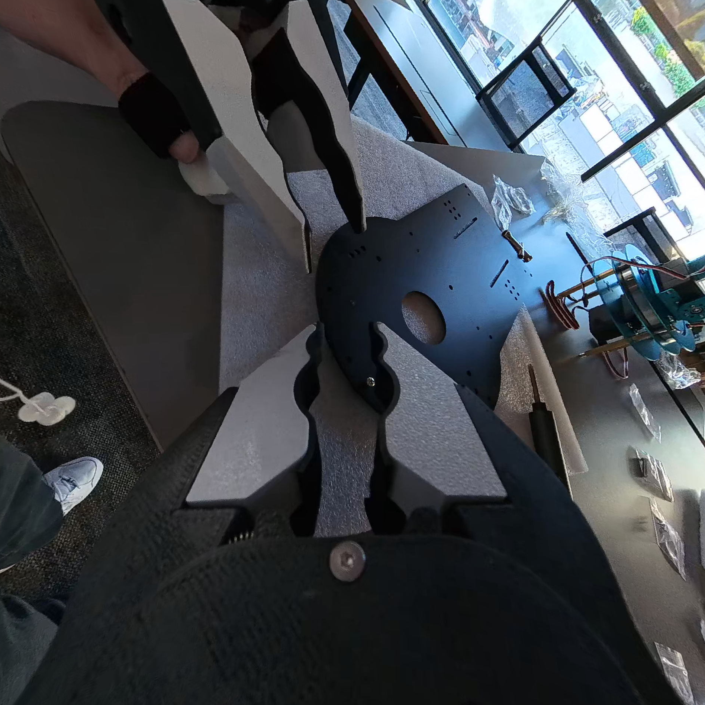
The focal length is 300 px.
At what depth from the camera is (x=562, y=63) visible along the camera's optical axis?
2590 mm

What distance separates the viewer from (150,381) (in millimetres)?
119

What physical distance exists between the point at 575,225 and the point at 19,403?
136.2 centimetres

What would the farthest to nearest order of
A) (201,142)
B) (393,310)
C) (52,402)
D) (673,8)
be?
(673,8)
(52,402)
(393,310)
(201,142)

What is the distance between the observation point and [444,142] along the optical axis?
1.343 m

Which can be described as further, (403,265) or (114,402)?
(114,402)

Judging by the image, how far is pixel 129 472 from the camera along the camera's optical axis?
889 mm

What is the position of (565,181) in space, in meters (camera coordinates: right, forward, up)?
(0.360, 0.508, 0.289)

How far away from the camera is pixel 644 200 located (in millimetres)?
2548

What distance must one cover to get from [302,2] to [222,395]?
0.178 m

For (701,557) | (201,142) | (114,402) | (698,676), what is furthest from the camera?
(114,402)

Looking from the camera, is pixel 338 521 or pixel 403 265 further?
pixel 403 265

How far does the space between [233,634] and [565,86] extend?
2.816m

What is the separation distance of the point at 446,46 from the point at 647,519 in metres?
4.378

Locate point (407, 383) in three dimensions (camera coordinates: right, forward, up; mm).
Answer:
(18, 95, -10)

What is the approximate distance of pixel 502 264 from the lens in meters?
0.301

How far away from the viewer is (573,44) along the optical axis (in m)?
2.502

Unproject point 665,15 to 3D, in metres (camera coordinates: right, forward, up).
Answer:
(2.214, 2.122, 2.381)

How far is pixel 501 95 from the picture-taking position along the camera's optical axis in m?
2.053

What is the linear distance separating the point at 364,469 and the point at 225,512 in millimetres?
97

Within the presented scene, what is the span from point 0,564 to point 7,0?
0.703 meters

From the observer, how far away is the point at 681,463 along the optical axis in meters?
0.371

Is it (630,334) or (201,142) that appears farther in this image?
(630,334)
